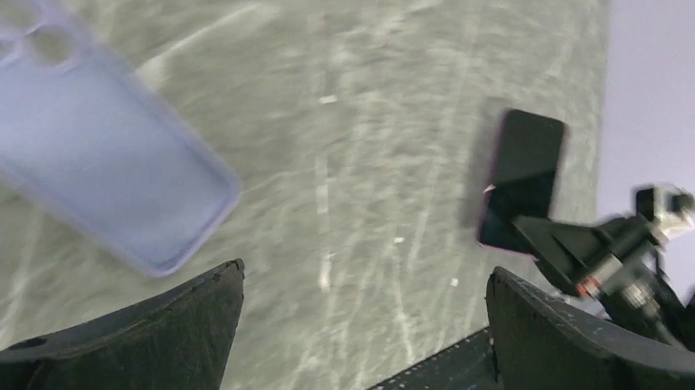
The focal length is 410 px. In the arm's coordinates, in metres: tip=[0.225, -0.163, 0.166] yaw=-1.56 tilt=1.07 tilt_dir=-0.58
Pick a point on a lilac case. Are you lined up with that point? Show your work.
Lilac case: at (86, 142)
Where the gripper would land if lowered vertically: (200, 238)
Error right in the image ≈ -0.059 m
Error up in the image ≈ 0.054 m
Image right, in the arm's axes = (cos(yaw), sin(yaw)) = (cos(-1.56), sin(-1.56)) = (0.011, -1.000)
Image up, in the arm's axes = (-sin(yaw), cos(yaw)) = (1.000, 0.011)
Move = error right · image right + error up · image up = -0.059 · (0.011, -1.000) + 0.054 · (1.000, 0.011) = (0.053, 0.060) m
Target = tip + move = (0.225, -0.163) + (0.053, 0.060) = (0.278, -0.103) m
Distance to move = √(0.053² + 0.060²) = 0.080 m
Lined up (within 0.02 m)? 0.080 ≥ 0.02, so no
